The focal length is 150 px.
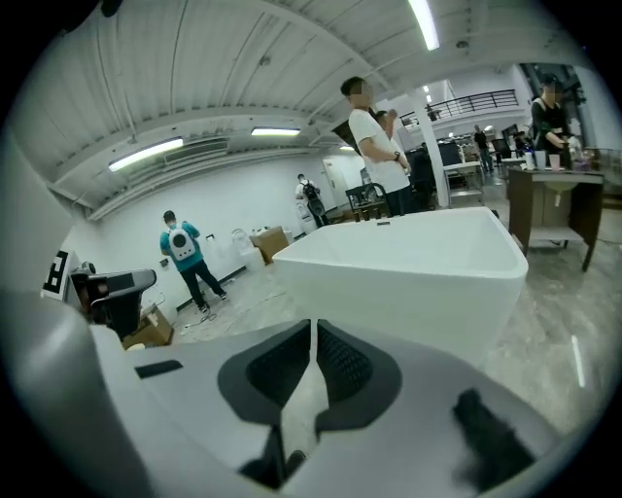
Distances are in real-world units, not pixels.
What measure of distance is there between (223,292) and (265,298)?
101.8 centimetres

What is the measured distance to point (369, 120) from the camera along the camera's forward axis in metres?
0.79

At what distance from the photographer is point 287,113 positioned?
2271mm

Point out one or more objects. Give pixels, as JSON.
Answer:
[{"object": "bathtub", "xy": [417, 262]}]

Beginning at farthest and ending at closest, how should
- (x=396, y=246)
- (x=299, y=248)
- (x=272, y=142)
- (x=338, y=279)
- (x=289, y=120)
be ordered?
(x=272, y=142)
(x=289, y=120)
(x=299, y=248)
(x=396, y=246)
(x=338, y=279)

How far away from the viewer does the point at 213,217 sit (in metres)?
2.89

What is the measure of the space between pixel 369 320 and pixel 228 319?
1.67 metres

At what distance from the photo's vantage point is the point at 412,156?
232.1 centimetres

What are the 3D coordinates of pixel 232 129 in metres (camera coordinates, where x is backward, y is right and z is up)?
(-2.227, -1.643, 2.378)

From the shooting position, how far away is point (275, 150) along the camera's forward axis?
11.231 feet

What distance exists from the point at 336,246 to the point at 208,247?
289.6 centimetres

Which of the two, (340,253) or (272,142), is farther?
(272,142)

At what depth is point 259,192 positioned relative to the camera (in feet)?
11.89

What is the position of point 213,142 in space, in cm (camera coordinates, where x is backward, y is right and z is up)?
(-210.0, -193.9, 202.8)

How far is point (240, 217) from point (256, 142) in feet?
6.51

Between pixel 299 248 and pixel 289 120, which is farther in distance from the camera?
pixel 289 120

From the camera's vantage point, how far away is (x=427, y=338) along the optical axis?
0.48m

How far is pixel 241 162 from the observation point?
321.8 centimetres
